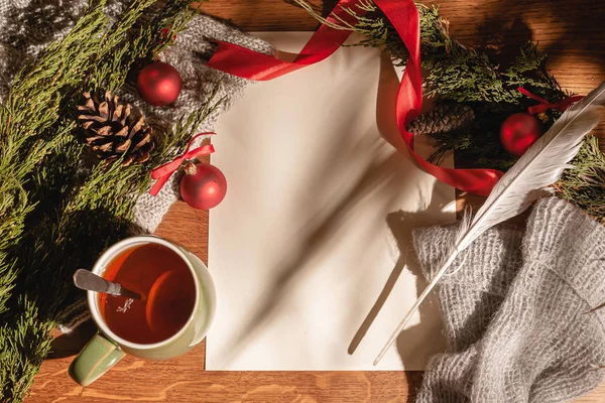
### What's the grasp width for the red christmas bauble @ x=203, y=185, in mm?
The true width of the red christmas bauble @ x=203, y=185 is 39 mm.

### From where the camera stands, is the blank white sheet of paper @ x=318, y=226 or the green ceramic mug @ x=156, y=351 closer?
Of the blank white sheet of paper @ x=318, y=226 and the green ceramic mug @ x=156, y=351, nearest the camera position is the green ceramic mug.

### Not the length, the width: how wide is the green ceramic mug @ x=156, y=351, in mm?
The true width of the green ceramic mug @ x=156, y=351 is 131 mm.

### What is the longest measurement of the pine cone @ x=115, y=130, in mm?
The object referred to as the pine cone @ x=115, y=130 is roughly 73 mm long.

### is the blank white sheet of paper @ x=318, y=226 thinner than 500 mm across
Yes.

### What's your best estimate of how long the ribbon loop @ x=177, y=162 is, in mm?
Taking its longest dimension, the ribbon loop @ x=177, y=162 measures about 73 mm.

